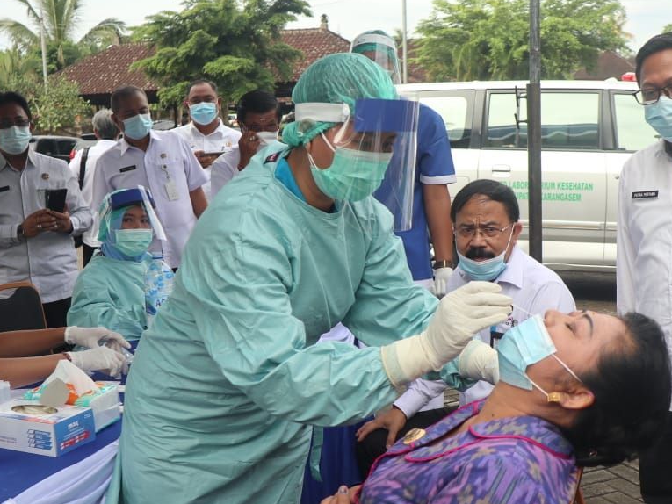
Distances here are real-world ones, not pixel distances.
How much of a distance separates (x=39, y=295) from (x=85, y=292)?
88 cm

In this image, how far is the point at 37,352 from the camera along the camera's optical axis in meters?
3.01

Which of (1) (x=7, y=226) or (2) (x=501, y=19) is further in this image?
(2) (x=501, y=19)

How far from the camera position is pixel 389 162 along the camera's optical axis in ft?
6.08

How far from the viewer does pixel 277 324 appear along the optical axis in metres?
1.61

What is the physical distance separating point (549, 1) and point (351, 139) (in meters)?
27.2

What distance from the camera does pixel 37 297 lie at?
3973 mm

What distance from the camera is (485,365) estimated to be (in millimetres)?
1979

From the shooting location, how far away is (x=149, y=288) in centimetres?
366

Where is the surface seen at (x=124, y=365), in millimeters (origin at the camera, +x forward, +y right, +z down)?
(2821, -723, 389)

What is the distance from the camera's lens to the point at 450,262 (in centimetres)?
396

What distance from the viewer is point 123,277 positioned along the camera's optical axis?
3.60m

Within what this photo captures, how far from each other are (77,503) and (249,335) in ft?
2.42

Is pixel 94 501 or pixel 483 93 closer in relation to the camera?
pixel 94 501

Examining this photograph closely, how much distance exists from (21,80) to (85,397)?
117 ft

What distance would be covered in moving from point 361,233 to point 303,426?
0.50 metres

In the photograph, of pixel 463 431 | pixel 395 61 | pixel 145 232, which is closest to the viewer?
pixel 463 431

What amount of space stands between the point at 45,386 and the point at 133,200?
4.55ft

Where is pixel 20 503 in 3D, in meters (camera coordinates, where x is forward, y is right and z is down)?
(1.87, -0.72, 0.57)

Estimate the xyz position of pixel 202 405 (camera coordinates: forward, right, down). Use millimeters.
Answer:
(1846, -299, 344)

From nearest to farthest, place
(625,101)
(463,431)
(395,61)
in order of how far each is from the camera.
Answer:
(463,431), (395,61), (625,101)

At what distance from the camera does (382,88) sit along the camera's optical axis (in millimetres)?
1807

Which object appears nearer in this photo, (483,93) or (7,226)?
(7,226)
